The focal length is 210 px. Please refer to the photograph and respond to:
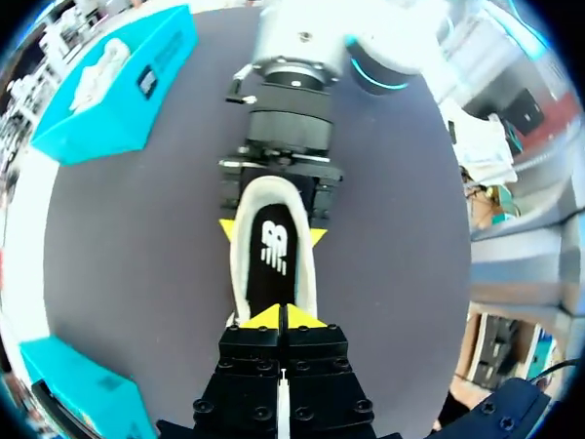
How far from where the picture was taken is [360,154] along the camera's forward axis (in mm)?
315

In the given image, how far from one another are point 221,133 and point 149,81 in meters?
0.182

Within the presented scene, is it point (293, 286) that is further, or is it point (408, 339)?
point (408, 339)

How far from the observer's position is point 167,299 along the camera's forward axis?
0.236 meters

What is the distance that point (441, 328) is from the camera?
270mm

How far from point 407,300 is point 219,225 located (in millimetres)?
307

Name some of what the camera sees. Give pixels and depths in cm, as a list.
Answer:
- black insole [272, 252]: 23.3 cm

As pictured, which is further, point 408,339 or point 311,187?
point 408,339

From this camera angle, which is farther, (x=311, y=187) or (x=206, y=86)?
(x=206, y=86)

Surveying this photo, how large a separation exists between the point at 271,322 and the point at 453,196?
42.8 centimetres

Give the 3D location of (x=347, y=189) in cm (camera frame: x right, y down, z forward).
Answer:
(8.2, -4.5, 29.9)

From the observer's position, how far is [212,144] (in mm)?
291

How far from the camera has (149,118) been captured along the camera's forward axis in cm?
27.2

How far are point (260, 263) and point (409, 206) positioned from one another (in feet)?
0.838

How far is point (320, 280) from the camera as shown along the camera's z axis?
0.877 feet

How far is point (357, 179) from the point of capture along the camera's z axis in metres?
0.305

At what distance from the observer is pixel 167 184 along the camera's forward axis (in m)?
0.270

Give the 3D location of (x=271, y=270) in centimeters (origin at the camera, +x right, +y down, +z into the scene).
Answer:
(-2.4, 5.8, 22.8)
